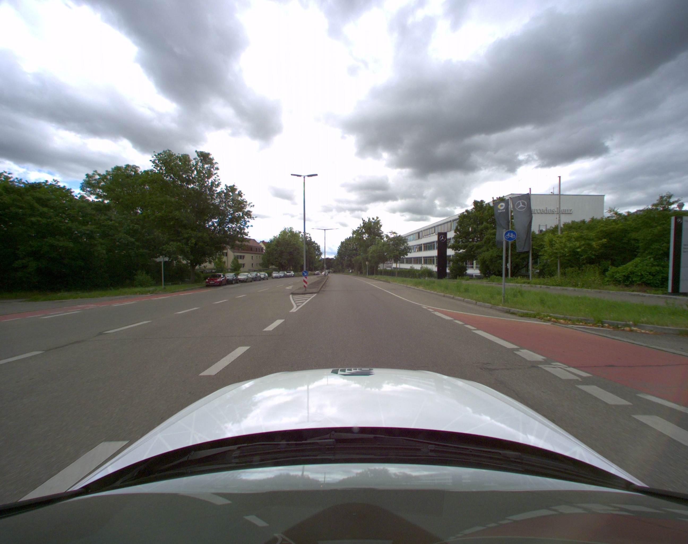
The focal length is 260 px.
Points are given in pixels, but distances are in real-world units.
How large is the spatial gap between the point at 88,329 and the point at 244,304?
18.0ft

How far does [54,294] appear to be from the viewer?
21131 millimetres

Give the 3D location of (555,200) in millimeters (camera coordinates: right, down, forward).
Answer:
(29714, -9846, 36962)

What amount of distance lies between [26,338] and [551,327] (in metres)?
13.5

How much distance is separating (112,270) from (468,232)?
40.8 meters

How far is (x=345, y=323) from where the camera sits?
767 centimetres

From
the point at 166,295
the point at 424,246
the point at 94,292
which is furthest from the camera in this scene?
the point at 424,246

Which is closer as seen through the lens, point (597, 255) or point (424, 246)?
point (597, 255)

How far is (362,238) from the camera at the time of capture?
5716 cm

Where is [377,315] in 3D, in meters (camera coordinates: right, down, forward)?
(0.99, 1.52, 8.91)

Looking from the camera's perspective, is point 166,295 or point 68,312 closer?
point 68,312

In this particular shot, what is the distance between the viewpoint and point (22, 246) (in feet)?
63.8

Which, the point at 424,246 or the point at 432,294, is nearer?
the point at 432,294

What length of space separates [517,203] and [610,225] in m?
6.35

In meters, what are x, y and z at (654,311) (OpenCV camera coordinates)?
(8.47, 1.12, 7.13)

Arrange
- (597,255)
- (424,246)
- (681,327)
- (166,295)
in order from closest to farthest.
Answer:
(681,327) < (597,255) < (166,295) < (424,246)

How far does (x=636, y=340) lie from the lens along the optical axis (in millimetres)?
5241

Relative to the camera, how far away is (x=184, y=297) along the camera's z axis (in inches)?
667

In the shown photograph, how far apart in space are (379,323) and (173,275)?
42134mm

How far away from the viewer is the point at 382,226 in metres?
59.3

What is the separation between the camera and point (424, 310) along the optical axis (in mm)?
9711

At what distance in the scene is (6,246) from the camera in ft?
63.2

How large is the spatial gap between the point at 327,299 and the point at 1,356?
10.4 meters
